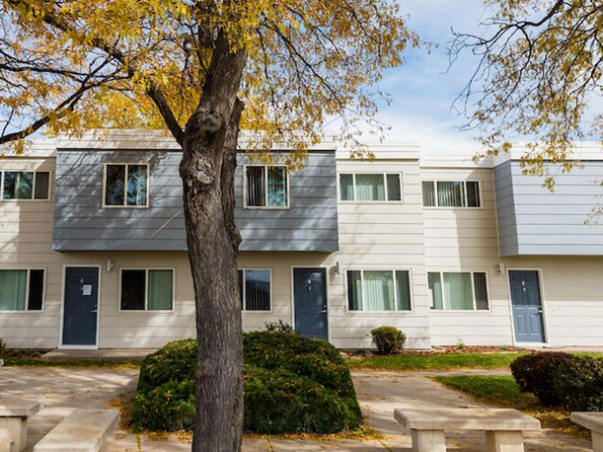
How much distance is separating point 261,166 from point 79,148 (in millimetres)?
5164

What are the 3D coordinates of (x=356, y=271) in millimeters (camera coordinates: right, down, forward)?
(1537, 1298, 17181)

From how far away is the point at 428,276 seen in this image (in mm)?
18338

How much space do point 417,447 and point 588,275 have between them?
47.5 ft

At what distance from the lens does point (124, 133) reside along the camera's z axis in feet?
51.7

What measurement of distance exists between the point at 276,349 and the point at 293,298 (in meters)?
6.61

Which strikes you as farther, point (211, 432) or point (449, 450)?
point (449, 450)

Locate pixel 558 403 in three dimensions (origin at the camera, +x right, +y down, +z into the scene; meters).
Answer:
(3.79, 2.63, 9.42)

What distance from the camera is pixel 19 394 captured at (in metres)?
9.40

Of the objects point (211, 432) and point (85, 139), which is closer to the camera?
point (211, 432)

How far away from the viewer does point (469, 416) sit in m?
6.46

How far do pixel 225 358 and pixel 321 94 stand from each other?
17.0 feet

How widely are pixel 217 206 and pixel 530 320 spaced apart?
15.6 m

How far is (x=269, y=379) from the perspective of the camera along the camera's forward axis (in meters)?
8.24

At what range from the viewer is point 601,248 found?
59.2 feet

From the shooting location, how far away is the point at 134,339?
15922 millimetres

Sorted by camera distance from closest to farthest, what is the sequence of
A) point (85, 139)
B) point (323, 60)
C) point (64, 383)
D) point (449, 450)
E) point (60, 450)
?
point (60, 450)
point (449, 450)
point (323, 60)
point (64, 383)
point (85, 139)

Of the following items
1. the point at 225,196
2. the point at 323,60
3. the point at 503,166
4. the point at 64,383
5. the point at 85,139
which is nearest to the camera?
the point at 225,196

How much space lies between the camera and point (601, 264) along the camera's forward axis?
19.0m

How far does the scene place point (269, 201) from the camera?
1619cm

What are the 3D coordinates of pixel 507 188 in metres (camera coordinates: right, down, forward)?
(6.08, -1.18, 18.13)

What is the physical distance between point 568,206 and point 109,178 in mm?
13406

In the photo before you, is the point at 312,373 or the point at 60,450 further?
the point at 312,373
